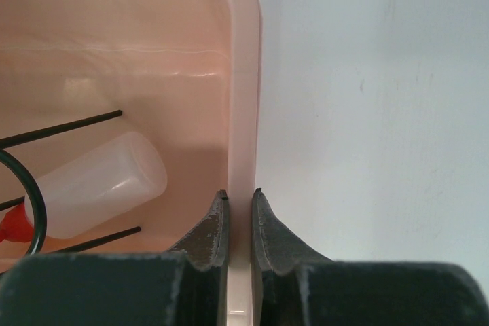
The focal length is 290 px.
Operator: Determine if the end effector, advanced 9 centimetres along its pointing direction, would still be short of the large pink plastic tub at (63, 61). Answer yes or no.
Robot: Yes.
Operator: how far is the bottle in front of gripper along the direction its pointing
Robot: 5 centimetres ahead.
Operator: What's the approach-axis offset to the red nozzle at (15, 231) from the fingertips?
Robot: Around 3 centimetres forward.
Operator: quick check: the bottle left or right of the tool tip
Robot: Left, that's it.
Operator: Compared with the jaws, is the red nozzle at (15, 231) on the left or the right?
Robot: Pretty sure it's left.
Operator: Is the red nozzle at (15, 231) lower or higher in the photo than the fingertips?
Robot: In the photo, the red nozzle at (15, 231) appears lower than the fingertips.
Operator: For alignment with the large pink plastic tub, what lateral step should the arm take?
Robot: Estimate: 16 centimetres left.
